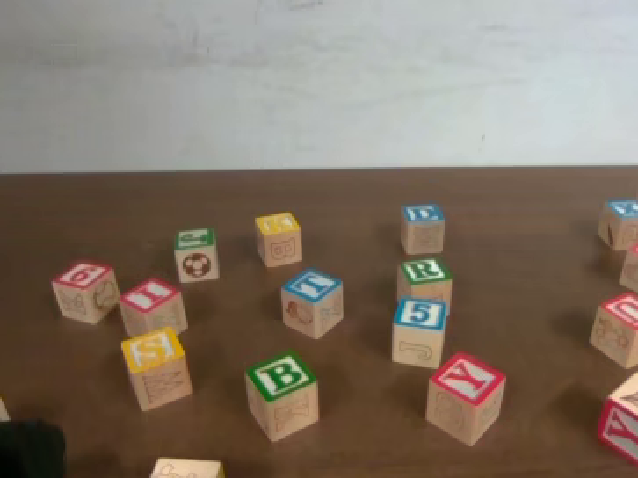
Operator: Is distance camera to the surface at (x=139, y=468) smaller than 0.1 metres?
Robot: No
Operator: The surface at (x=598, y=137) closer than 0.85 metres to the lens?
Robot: Yes
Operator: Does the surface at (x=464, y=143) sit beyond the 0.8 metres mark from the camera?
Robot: No
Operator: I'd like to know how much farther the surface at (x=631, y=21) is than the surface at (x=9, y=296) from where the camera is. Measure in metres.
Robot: 0.097
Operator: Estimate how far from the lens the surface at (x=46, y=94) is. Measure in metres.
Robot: 0.596
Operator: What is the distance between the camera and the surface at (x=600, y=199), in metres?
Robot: 0.536
